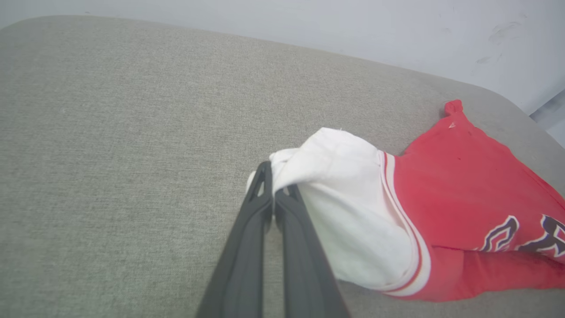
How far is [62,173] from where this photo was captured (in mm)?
163

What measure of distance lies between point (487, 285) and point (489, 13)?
734 millimetres

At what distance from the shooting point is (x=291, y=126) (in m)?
0.25

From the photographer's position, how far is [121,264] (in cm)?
13.9

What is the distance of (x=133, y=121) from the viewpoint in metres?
0.21

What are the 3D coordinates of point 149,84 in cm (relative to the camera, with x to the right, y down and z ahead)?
(-15.3, -7.8, 24.3)

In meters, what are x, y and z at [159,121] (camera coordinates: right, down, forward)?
(-0.122, -0.030, 0.212)

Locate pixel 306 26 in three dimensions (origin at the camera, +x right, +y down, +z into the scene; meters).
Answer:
(0.061, -0.321, 0.547)

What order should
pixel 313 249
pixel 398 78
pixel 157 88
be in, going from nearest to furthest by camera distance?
pixel 313 249 < pixel 157 88 < pixel 398 78

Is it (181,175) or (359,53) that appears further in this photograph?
(359,53)

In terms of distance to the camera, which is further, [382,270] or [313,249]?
[382,270]

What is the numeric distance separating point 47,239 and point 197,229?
0.10 metres

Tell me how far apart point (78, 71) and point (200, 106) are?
149mm

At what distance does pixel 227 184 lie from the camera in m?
0.19

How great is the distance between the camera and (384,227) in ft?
0.35

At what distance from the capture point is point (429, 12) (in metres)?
0.55

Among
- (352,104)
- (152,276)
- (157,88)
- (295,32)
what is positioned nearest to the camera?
(152,276)

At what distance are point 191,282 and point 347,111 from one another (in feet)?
0.83

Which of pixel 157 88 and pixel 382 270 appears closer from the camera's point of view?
pixel 382 270

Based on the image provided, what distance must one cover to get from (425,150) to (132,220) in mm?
317

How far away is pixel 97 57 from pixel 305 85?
270 mm

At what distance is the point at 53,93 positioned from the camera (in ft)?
0.69

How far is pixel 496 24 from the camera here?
1.891 ft
